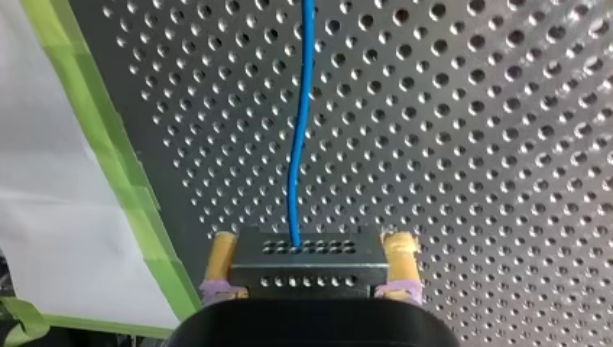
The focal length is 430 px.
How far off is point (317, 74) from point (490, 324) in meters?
0.272

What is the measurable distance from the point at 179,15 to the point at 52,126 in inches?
6.88

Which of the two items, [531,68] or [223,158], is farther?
[223,158]

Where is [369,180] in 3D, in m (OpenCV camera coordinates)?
(0.045, -0.004, 0.323)

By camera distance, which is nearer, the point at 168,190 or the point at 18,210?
the point at 168,190

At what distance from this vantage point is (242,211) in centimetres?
37.5

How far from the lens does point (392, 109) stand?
11.19 inches

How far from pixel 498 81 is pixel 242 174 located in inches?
7.70

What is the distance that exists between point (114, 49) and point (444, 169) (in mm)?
246

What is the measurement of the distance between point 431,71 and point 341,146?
0.080 meters

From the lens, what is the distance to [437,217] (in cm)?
32.9

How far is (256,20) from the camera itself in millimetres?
271

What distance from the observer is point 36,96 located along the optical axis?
35.7cm

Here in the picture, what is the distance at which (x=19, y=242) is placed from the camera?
51.9 cm

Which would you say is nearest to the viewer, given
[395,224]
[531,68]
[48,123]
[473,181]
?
[531,68]

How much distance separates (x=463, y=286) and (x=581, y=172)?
13.4cm

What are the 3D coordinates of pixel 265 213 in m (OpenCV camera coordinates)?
(-0.037, 0.023, 0.370)

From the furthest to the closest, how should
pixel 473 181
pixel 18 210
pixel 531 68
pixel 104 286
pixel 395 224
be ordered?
pixel 104 286, pixel 18 210, pixel 395 224, pixel 473 181, pixel 531 68

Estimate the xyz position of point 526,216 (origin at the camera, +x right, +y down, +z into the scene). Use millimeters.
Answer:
(154, 21, 308)

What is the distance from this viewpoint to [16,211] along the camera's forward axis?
48.0 cm

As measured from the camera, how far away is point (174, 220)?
15.91 inches

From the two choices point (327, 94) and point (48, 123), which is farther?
point (48, 123)

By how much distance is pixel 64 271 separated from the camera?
0.518m
